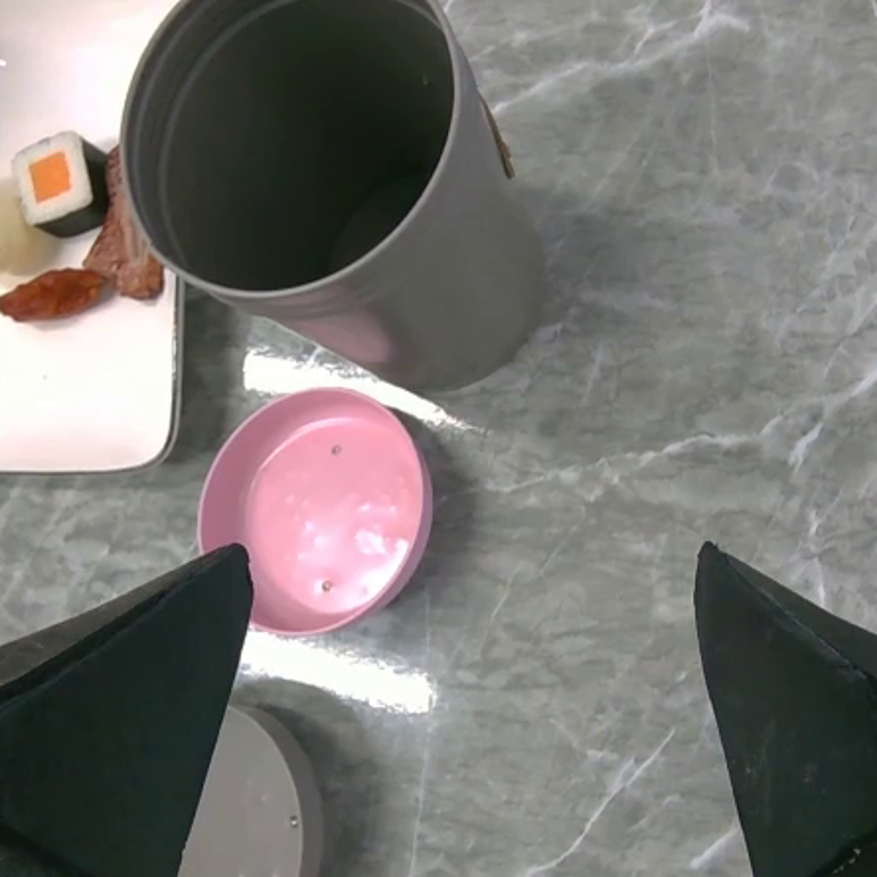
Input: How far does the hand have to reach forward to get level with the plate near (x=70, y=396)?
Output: Approximately 7.7 in
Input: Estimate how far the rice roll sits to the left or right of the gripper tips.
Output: Left: 8.3 in
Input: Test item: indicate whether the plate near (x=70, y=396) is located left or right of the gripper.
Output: Left
